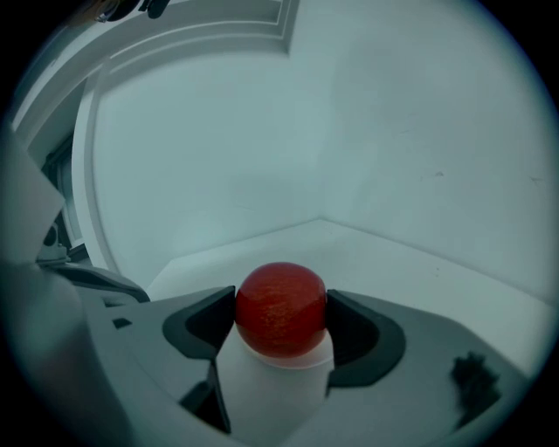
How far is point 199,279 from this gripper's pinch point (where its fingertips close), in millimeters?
272

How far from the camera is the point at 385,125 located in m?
0.204

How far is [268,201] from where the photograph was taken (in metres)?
0.502

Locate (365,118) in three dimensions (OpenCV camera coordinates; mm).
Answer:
(210, -256, 240)

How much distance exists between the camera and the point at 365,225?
0.353m

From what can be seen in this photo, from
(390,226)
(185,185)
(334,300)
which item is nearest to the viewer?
(334,300)

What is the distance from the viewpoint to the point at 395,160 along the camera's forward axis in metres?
0.217

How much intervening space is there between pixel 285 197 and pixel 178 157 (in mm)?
421

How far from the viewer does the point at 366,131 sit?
0.836 feet

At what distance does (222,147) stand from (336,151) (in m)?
0.385

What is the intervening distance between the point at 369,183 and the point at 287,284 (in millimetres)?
350

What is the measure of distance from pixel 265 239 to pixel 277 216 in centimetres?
11.6

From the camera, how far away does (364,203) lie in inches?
13.25

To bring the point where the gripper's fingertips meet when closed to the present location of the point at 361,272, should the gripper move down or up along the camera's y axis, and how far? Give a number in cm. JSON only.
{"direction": "down", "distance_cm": 4.6}

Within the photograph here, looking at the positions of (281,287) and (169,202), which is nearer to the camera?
(281,287)

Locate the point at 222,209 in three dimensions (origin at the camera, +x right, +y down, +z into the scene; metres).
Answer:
(-0.209, -0.045, 0.453)

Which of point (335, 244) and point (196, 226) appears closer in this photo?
point (335, 244)

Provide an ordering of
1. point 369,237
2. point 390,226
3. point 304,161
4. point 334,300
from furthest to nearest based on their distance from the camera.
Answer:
1. point 304,161
2. point 369,237
3. point 390,226
4. point 334,300

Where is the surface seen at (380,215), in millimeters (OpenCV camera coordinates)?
(263, -19, 297)

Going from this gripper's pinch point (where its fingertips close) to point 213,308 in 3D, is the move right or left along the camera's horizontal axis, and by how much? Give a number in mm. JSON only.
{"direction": "left", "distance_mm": 29}

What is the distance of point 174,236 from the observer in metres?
0.412

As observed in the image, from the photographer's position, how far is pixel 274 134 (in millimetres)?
446

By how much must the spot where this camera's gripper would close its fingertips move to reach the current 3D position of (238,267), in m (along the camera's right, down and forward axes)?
(-0.099, 0.061, 0.208)

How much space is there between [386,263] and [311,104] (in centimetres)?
56.1

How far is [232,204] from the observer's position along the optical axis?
1.513 feet

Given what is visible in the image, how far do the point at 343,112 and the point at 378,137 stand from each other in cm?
13.8
